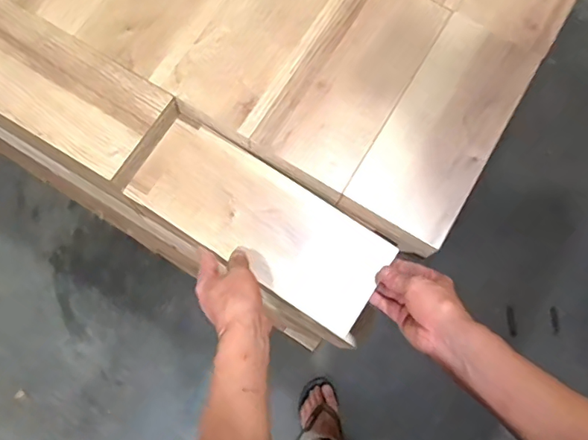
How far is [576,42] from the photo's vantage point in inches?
66.88

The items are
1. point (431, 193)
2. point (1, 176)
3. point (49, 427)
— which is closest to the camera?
point (431, 193)

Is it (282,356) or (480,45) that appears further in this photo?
(282,356)

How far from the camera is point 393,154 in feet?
2.030

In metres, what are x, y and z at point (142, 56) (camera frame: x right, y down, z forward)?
(-0.192, -0.208, 0.636)

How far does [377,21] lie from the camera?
0.663 m

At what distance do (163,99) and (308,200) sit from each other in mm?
220

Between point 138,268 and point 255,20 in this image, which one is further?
point 138,268

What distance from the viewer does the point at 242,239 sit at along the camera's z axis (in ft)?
2.043

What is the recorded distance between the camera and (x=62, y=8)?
0.656 m

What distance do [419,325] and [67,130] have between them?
468mm

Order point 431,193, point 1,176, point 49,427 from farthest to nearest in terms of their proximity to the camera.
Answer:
point 1,176 → point 49,427 → point 431,193

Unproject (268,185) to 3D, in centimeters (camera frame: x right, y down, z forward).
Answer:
(-3.2, -4.3, 63.2)

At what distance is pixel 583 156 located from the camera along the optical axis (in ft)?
5.373

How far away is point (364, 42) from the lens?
658mm

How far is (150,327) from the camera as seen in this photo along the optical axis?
1.378 m

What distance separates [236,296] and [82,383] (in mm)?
1030

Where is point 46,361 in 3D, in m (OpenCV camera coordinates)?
(-0.662, 0.379, 1.340)

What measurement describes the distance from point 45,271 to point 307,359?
745 mm

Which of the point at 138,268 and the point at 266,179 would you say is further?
the point at 138,268

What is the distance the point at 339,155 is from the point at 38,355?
112.8 cm

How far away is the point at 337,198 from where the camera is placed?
616 millimetres

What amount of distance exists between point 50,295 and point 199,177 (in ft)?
3.043
